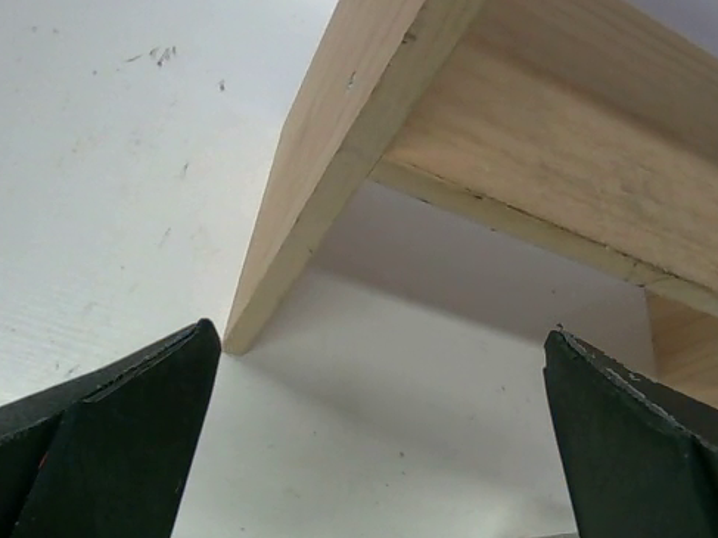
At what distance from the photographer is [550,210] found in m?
0.223

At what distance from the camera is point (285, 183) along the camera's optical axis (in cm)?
32.2

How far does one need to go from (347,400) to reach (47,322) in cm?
18.4

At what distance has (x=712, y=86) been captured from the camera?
1.099 feet

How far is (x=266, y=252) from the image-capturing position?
304 mm

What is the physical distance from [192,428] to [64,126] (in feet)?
1.085

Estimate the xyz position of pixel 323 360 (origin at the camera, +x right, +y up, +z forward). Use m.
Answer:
(-0.023, -0.062, 0.392)

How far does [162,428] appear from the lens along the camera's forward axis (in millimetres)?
120

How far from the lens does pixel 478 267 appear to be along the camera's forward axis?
1.582 ft

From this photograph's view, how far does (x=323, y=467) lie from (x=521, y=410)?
0.165 m

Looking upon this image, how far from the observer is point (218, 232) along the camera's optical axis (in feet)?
1.331

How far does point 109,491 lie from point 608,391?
0.290 feet

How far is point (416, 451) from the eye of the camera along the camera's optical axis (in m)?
0.387

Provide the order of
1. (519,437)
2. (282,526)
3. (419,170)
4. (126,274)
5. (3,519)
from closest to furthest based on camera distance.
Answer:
1. (3,519)
2. (419,170)
3. (282,526)
4. (126,274)
5. (519,437)

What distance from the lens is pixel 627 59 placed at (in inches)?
11.99

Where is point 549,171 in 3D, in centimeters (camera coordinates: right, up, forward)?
(7.9, 4.0, 23.3)

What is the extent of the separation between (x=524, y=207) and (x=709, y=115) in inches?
7.18

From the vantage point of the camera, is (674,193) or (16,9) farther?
(16,9)

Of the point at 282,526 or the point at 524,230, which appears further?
the point at 282,526

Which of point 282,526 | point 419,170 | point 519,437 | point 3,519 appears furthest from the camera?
point 519,437

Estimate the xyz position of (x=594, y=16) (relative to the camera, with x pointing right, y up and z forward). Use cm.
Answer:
(13.1, 14.0, 31.0)

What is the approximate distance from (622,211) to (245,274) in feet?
0.745

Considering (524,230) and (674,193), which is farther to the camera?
(674,193)
